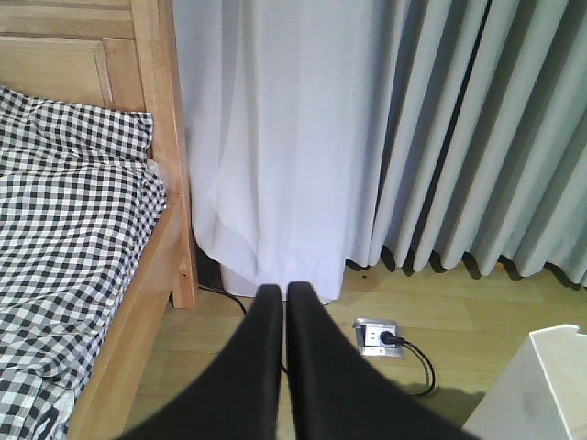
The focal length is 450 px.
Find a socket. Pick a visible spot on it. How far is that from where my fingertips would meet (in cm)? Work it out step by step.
Where the fingertips would meet: pixel (284, 314), depth: about 12.0 cm
Socket: pixel (370, 329), depth: about 125.6 cm
Forward = object depth - fingertip depth = 125.6 - 12.0 = 113.6 cm
Right of the fingertips: about 23.9 cm
Down from the fingertips: about 32.5 cm
Straight-line distance = sqrt(forward^2 + right^2 + down^2) = sqrt(113.6^2 + 23.9^2 + 32.5^2) = 120.6 cm
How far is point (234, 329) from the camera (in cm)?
126.8
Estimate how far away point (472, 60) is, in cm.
108.4
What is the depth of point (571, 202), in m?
1.295
